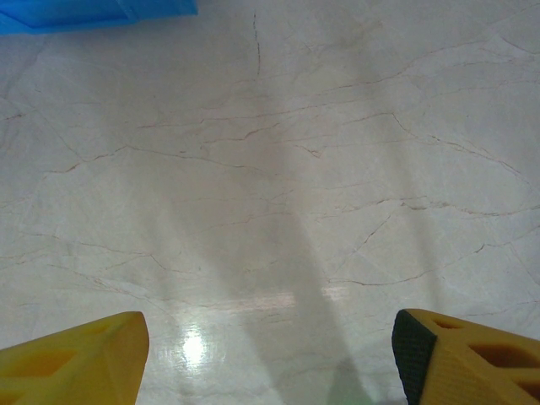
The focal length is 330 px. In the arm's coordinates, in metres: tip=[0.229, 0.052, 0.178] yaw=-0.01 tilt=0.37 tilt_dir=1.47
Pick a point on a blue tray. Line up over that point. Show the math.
Blue tray: at (21, 16)
Going straight down, the gripper lands at: (262, 230)
Offset right in the image ≈ -0.146 m
Offset up in the image ≈ 0.141 m
Image right, in the arm's axes = (cos(yaw), sin(yaw)) = (cos(-0.01), sin(-0.01)) = (1.000, -0.010)
Image up, in the arm's axes = (-sin(yaw), cos(yaw)) = (0.010, 1.000)
Move = offset right · image right + offset up · image up = -0.146 · (1.000, -0.010) + 0.141 · (0.010, 1.000) = (-0.145, 0.142) m
Target = tip + move = (0.229, 0.052) + (-0.145, 0.142) = (0.084, 0.194) m
Distance to move = √((-0.145)² + 0.142²) = 0.203 m
Lined up before the move (within 0.02 m)? 0.203 ≥ 0.02, so no
